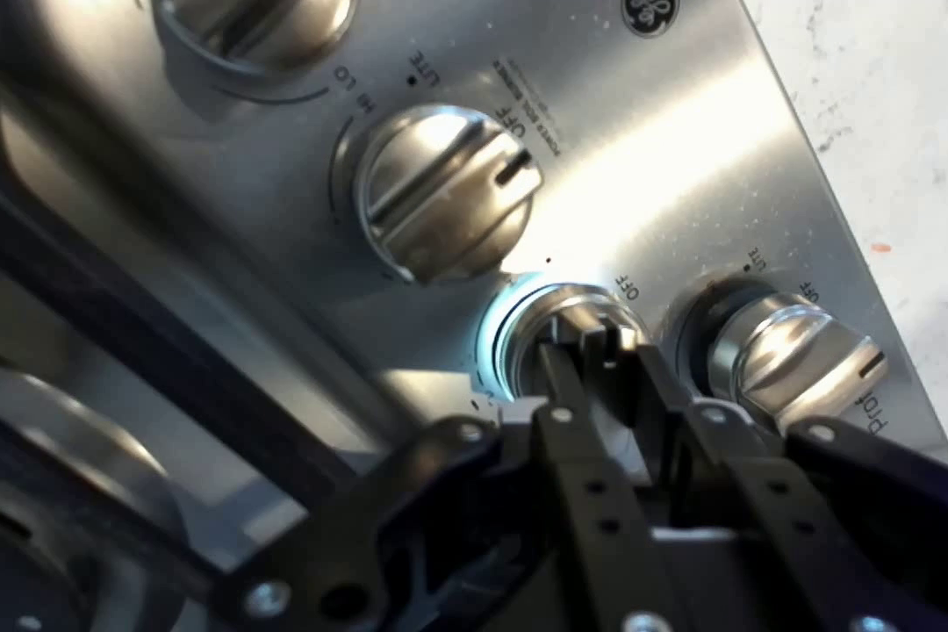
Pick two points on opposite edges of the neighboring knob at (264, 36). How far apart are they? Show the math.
Actual size ≈ 3.3 cm
Edge pixels: (180, 36), (339, 36)
Size in the image = 339 - 180 = 159 px
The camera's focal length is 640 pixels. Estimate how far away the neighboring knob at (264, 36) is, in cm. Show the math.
Distance from the camera = focal length * actual size / size in the image = 640 * 3.3 / 159 = 13.3 cm
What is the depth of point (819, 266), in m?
0.21
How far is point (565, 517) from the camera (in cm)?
9.1
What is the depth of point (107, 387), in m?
0.21
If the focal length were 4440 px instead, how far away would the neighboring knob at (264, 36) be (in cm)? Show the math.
Distance from the camera = focal length * actual size / size in the image = 4440 * 3.3 / 159 = 92.2 cm
